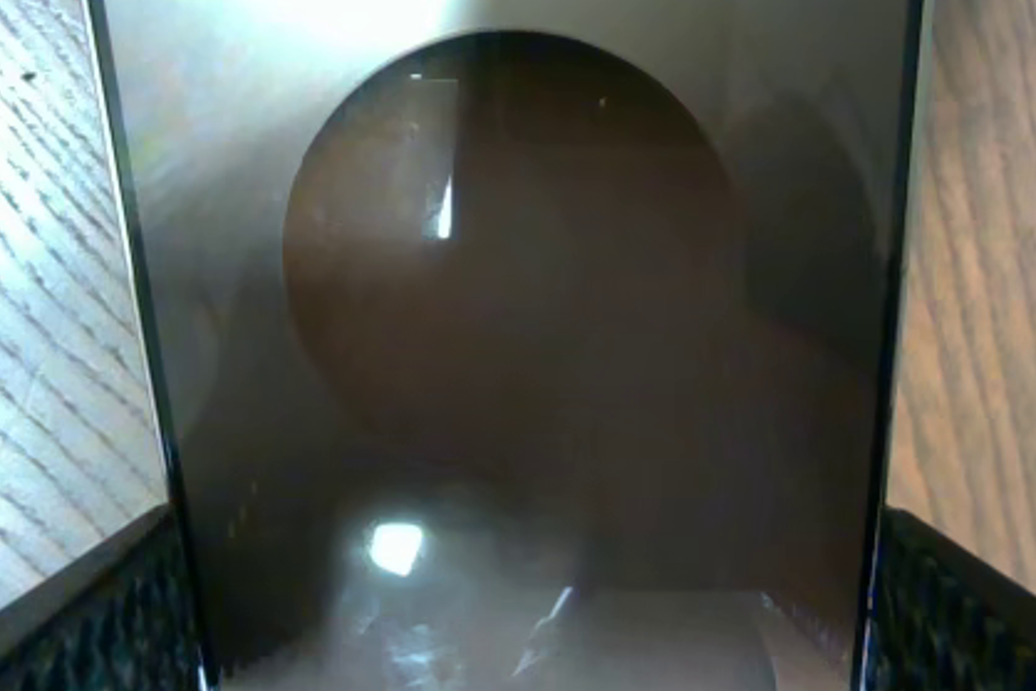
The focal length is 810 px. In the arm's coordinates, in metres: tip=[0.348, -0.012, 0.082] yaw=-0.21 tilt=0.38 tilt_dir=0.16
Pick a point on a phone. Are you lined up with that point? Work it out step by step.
Phone: at (509, 55)
Going straight down, the gripper lands at: (539, 556)
Gap right in the picture ≈ -0.002 m
Gap up in the picture ≈ 0.057 m
Picture right, in the arm's axes = (cos(yaw), sin(yaw)) = (cos(-0.21), sin(-0.21)) = (0.978, -0.208)
Picture up, in the arm's axes = (-sin(yaw), cos(yaw)) = (0.208, 0.978)
Move = gap right × picture right + gap up × picture up = -0.002 × (0.978, -0.208) + 0.057 × (0.208, 0.978) = (0.010, 0.056) m
Goal = tip + move = (0.348, -0.012) + (0.010, 0.056) = (0.358, 0.044) m
Distance to move = √(0.010² + 0.056²) = 0.057 m
Lined up (within 0.02 m)? 0.057 ≥ 0.02, so no
